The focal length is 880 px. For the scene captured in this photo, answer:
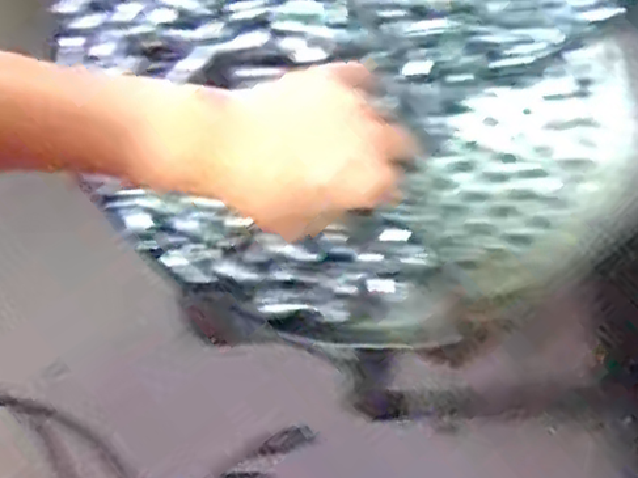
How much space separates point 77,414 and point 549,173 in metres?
0.328

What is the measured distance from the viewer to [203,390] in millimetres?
519

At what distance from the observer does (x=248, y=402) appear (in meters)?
0.523

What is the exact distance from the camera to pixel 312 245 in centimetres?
50.3

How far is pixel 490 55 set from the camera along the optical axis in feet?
1.942

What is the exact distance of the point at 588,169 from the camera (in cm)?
57.0

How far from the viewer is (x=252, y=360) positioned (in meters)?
0.519

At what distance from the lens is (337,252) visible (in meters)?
0.505

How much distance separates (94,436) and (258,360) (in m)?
0.103

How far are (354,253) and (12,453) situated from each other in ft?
0.723

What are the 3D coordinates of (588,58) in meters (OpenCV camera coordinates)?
(0.182, -0.123, 0.604)

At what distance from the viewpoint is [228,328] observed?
51.6 cm

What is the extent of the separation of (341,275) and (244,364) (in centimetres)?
7.8

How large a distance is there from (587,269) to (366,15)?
0.202 metres

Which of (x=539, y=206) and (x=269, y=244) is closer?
(x=269, y=244)

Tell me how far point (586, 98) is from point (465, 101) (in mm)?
84

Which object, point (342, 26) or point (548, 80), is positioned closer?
point (342, 26)

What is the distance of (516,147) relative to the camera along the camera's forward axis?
59.3 centimetres

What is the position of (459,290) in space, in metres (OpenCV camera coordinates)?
(0.079, 0.029, 0.508)

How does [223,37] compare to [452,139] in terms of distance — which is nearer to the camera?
[223,37]

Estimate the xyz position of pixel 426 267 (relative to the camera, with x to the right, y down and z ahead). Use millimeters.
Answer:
(61, 16, 508)
